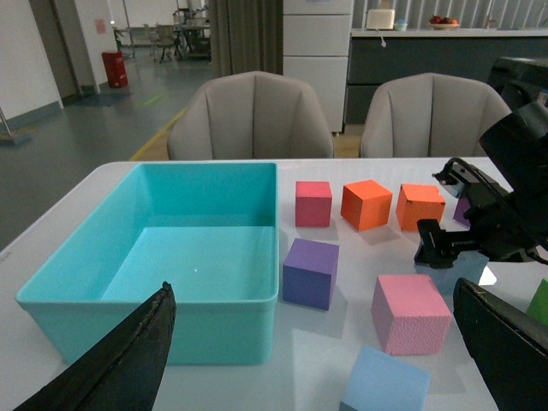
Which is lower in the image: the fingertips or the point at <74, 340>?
the point at <74, 340>

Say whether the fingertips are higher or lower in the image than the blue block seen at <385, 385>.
higher

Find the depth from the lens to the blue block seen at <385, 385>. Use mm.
274 millimeters

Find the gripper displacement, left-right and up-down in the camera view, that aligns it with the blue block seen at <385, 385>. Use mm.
82 millimeters to the right / 190 millimeters down

